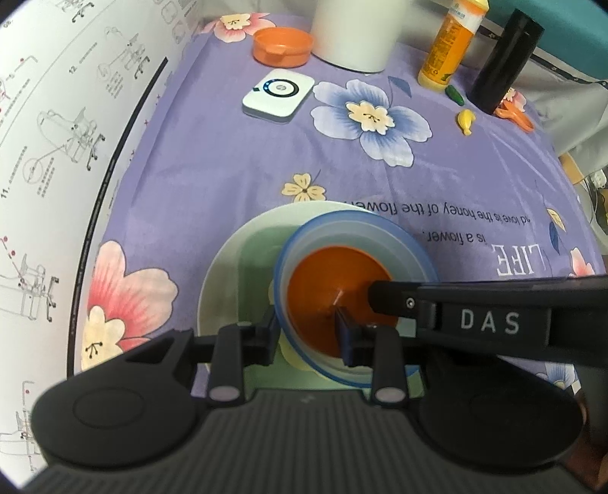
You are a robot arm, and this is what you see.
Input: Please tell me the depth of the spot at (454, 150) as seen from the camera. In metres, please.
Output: around 0.333 m
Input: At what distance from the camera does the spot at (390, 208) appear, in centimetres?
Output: around 26.1 cm
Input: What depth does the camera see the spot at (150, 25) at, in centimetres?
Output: around 24.4 cm
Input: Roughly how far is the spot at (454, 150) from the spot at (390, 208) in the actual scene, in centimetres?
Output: around 17.0 cm
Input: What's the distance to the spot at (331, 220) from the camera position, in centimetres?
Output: around 16.1 cm
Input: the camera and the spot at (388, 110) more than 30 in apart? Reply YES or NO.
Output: NO
